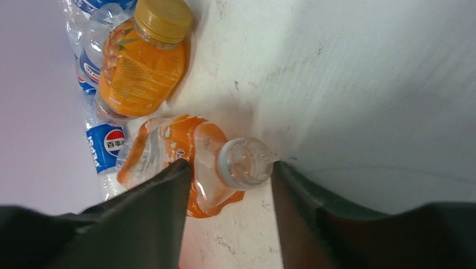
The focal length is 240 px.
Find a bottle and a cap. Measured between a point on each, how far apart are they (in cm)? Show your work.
Bottle: pixel (144, 55), depth ≈ 18.9 cm
Cap: pixel (163, 16), depth ≈ 17.0 cm
Offset in the image plane ≈ 2.9 cm
Depth offset = 18.9 - 17.0 = 1.9 cm
Distance = √(offset in the image plane² + depth offset²) = √(2.9² + 1.9²) = 3.5 cm
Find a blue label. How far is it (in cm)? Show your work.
Pixel: (104, 135)
Opposite edges: (102, 125), (114, 166)
Size in pixels = √((114 - 102)² + (166 - 125)²) = 43 px
Actual size ≈ 7.3 cm
Depth = focal length · actual size / size in pixels = 240 · 7.3 / 43 = 40.7 cm
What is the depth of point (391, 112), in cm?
9.8
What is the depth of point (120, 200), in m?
0.08
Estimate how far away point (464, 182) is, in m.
0.08
